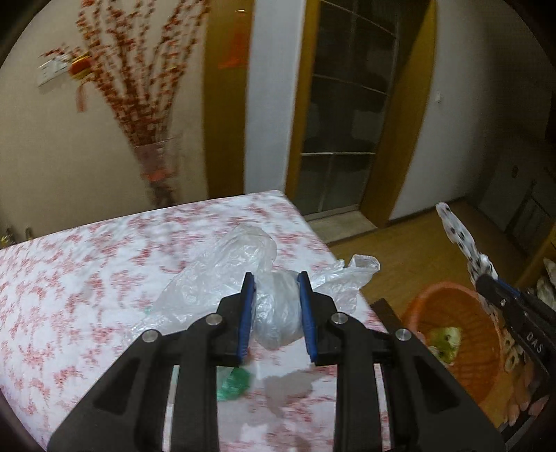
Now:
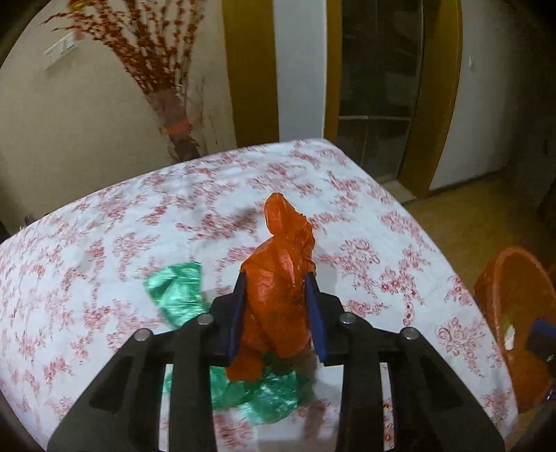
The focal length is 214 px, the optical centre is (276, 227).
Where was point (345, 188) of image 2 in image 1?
[287, 241]
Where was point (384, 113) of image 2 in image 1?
[348, 149]
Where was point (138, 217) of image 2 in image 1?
[128, 257]
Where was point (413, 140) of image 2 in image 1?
[375, 174]
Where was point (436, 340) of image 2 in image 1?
hidden
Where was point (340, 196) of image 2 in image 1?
[282, 249]
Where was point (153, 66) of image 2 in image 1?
[138, 119]
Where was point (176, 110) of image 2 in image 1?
[156, 161]
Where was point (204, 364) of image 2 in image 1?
on the gripper
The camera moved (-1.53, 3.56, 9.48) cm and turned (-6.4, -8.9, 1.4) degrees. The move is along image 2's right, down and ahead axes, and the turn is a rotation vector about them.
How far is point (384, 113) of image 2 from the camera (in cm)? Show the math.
In image 1: (348, 149)
Lens distortion: too large to triangulate
Depth ≈ 115.2 cm
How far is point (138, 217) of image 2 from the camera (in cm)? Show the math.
In image 1: (128, 257)
Lens distortion: too large to triangulate
Depth ≈ 25.2 cm
